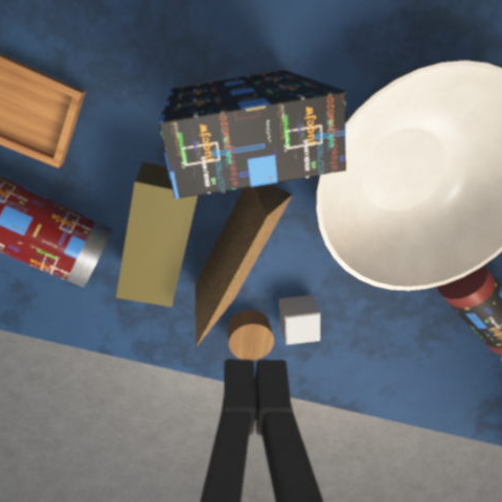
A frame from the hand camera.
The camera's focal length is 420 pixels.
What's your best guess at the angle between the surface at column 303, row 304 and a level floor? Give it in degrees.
90
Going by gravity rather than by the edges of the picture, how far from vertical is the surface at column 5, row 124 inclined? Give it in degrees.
90
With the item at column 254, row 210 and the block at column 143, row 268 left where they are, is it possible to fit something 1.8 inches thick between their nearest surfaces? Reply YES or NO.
NO
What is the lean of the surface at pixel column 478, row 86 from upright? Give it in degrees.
33
